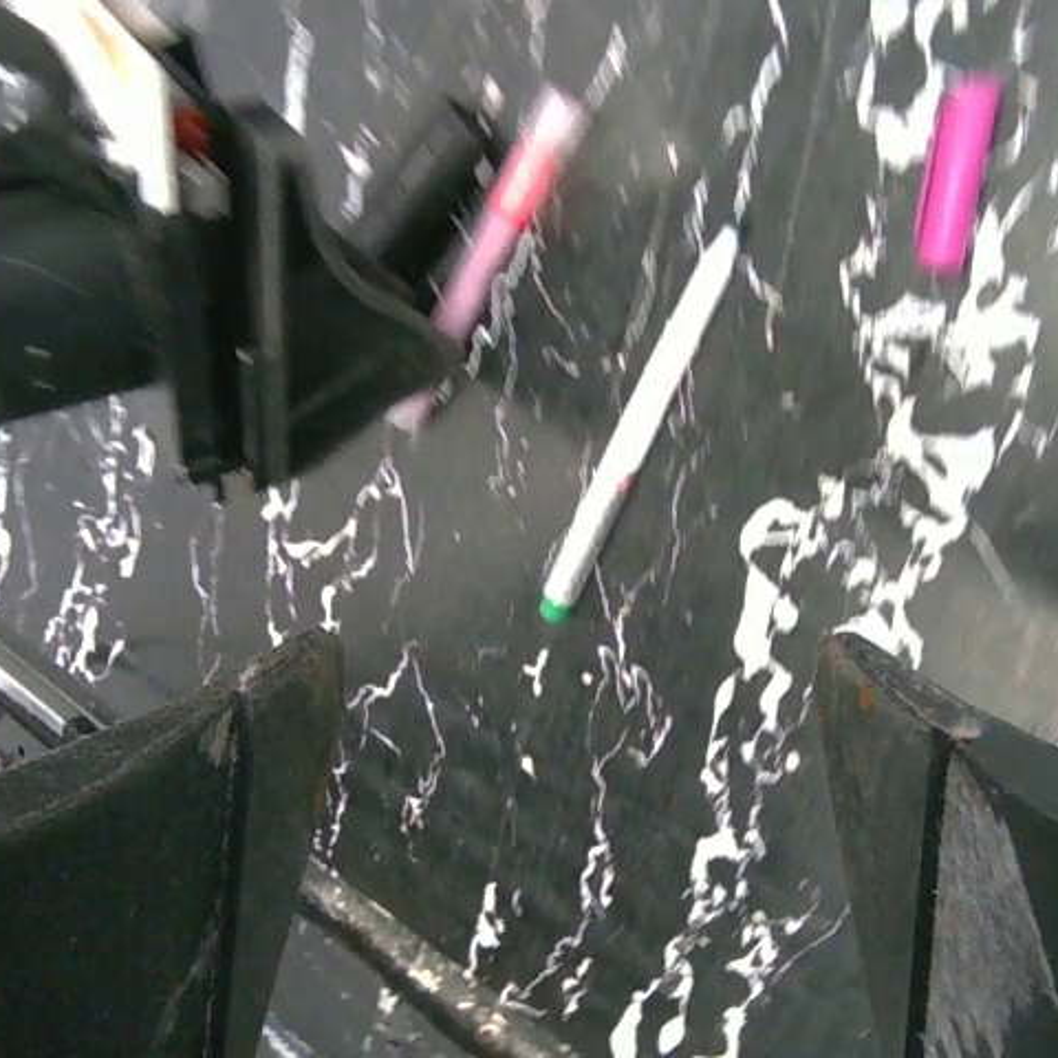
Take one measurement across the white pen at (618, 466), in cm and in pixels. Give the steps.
True size ≈ 13.0 cm
Opposite edges: (546, 618), (733, 228)
Apparent size = √((733 - 546)² + (618 - 228)²) = 433 px
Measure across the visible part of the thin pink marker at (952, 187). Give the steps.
True size ≈ 4.4 cm
Opposite edges: (935, 273), (974, 77)
Apparent size = √((974 - 935)² + (273 - 77)²) = 200 px
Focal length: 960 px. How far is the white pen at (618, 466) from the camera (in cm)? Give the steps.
Distance = focal length · true size / apparent size = 960 · 13.0 / 433 = 28.8 cm
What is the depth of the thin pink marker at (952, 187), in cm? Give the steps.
Distance = focal length · true size / apparent size = 960 · 4.4 / 200 = 21.1 cm
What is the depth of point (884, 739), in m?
0.112
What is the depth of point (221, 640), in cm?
41.1
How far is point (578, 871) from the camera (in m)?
0.323
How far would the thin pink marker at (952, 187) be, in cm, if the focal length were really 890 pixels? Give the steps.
Distance = focal length · true size / apparent size = 890 · 4.4 / 200 = 19.6 cm
